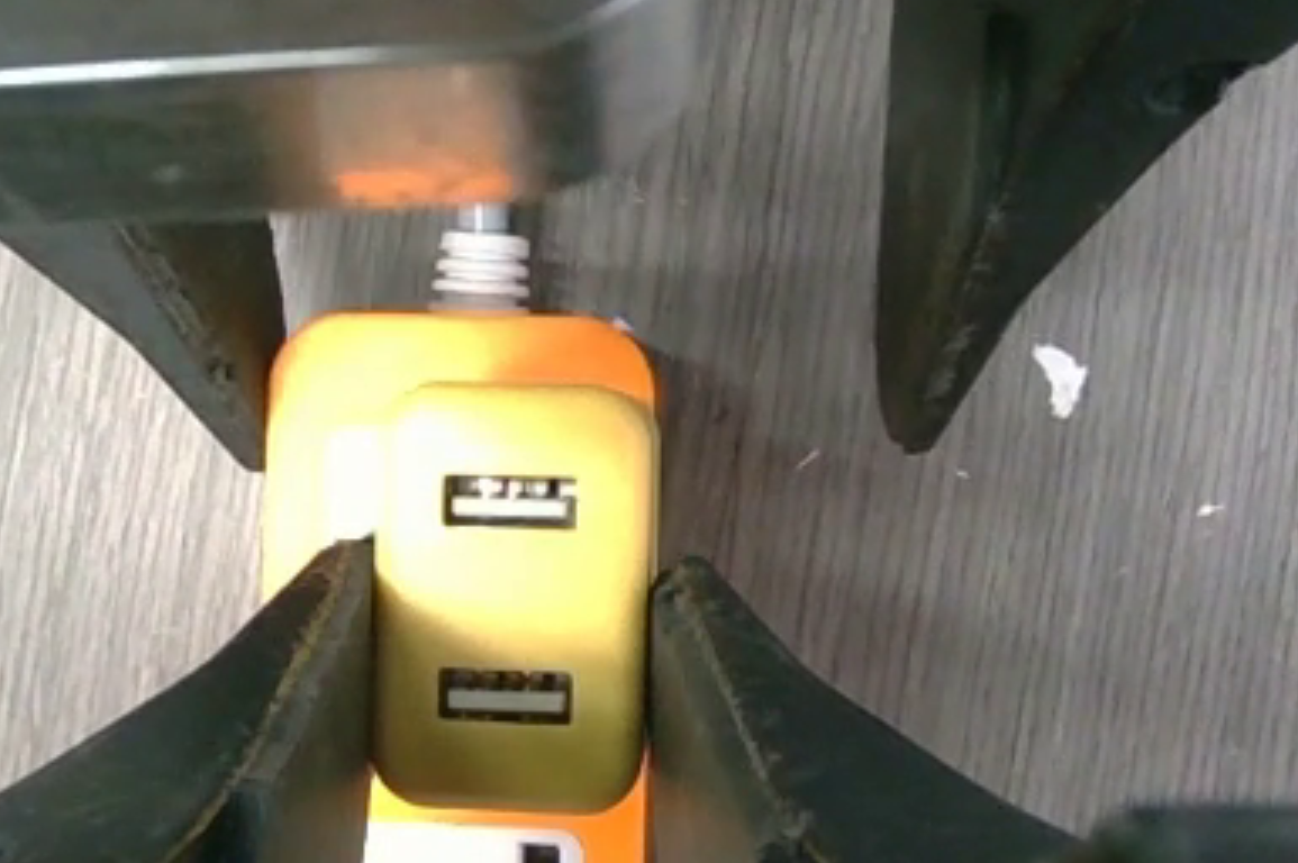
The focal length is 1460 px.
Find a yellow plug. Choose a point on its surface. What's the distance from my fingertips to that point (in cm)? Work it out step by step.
Where the fingertips would meet: pixel (505, 586), depth: about 14.9 cm
Yellow plug: pixel (517, 460), depth: about 13.6 cm
Forward = object depth - fingertip depth = 13.6 - 14.9 = -1.3 cm
Right of the fingertips: about 0.1 cm
Down from the fingertips: about -1.3 cm
Total distance = sqrt(forward^2 + right^2 + down^2) = sqrt((-1.3)^2 + 0.1^2 + (-1.3)^2) = 1.8 cm
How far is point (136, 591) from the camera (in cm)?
22.3
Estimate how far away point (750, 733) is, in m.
0.095
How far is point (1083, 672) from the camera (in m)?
0.205
